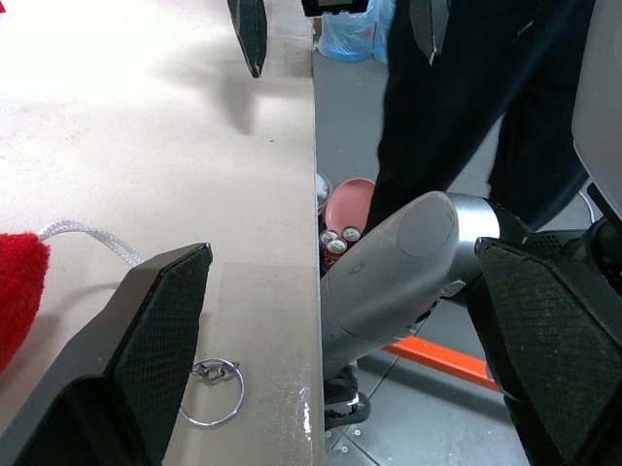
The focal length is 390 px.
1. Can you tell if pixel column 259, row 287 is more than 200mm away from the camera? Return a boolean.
false
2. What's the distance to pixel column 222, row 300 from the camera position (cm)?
It's roughly 12cm from the lens.
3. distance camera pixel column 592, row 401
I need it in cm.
I'd say 6cm.
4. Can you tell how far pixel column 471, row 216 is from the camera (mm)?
Pixel column 471, row 216 sits about 278mm away.
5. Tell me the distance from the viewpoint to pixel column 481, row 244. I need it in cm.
Around 10cm.
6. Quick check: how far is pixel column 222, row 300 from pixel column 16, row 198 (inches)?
Somewhere around 4in.
